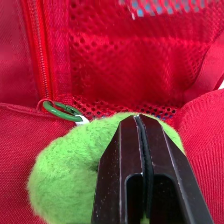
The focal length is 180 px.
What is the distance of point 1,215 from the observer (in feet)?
0.215

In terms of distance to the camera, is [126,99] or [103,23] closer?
[103,23]

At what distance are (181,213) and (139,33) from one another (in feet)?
0.305

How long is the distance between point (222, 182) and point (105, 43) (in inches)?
3.35

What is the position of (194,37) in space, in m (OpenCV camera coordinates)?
(0.055, -0.049, 0.117)

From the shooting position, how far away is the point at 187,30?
0.112 meters

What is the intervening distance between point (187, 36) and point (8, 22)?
10.0cm

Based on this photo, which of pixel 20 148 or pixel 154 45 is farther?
pixel 154 45

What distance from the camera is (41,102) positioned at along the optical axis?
0.314 ft

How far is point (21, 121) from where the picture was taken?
81mm

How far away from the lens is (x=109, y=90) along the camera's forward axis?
11.9 cm

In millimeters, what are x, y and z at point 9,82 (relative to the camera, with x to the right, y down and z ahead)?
(-51, -15, 91)

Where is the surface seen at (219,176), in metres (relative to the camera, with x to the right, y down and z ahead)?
(0.044, 0.026, 0.072)

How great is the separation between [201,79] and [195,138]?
71 millimetres

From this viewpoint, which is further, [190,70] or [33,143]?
[190,70]

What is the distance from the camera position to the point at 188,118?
0.314ft

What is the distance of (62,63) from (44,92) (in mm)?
19

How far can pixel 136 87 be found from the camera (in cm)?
12.4

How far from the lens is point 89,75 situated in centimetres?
10.7

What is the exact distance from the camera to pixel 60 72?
0.098 m

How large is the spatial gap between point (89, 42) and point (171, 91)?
7.4 centimetres
